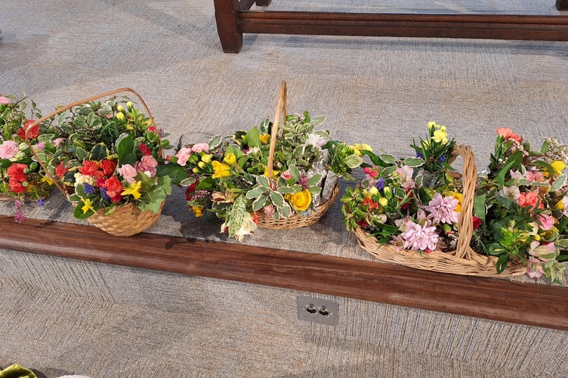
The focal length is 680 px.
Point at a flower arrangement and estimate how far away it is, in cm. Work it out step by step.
Pixel: (263, 178)
Opposite edges: (176, 181), (368, 147)
Size in the image = √((368 − 176)² + (181 − 147)²) = 195 px
Real size ≈ 45.1 cm
Depth = focal length × real size ÷ size in the image = 680 × 45.1 ÷ 195 = 157.3 cm
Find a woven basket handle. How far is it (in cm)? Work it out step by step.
Pixel: (68, 107)
Opposite edges: (33, 156), (133, 89)
Size in the image = √((133 − 33)² + (156 − 89)²) = 120 px
Real size ≈ 27.4 cm
Depth = focal length × real size ÷ size in the image = 680 × 27.4 ÷ 120 = 155.3 cm
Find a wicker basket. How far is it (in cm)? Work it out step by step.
Pixel: (463, 247)
Opposite edges: (380, 259), (472, 229)
Size in the image = √((472 − 380)² + (259 − 229)²) = 97 px
Real size ≈ 20.9 cm
Depth = focal length × real size ÷ size in the image = 680 × 20.9 ÷ 97 = 146.5 cm
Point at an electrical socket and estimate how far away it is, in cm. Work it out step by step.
Pixel: (318, 311)
Opposite edges: (297, 305), (338, 316)
Size in the image = √((338 − 297)² + (316 − 305)²) = 42 px
Real size ≈ 10.1 cm
Depth = focal length × real size ÷ size in the image = 680 × 10.1 ÷ 42 = 163.5 cm
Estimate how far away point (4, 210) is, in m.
1.824
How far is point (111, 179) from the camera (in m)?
1.463
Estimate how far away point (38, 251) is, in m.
1.719
